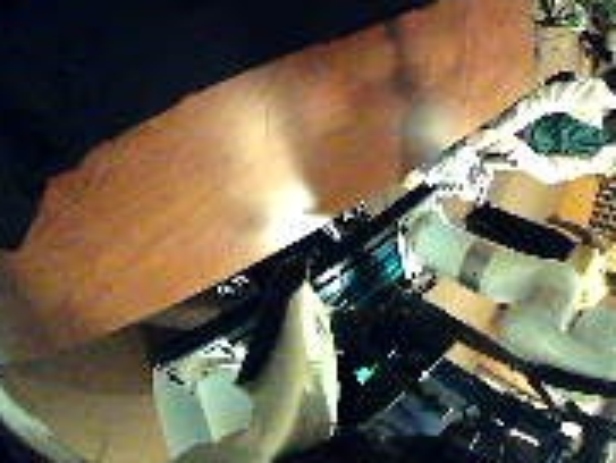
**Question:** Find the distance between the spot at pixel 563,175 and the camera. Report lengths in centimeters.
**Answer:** About 79 centimeters.

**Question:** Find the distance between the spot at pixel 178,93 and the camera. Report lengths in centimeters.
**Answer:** About 17 centimeters.

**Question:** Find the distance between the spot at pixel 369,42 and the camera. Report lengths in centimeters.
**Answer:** About 23 centimeters.

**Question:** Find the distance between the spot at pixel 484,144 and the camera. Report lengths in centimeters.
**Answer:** About 69 centimeters.

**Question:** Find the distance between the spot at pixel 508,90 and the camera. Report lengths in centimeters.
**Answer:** About 40 centimeters.

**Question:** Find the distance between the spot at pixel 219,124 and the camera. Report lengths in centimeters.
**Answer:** About 21 centimeters.

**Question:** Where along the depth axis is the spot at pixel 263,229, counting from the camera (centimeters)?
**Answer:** About 28 centimeters.

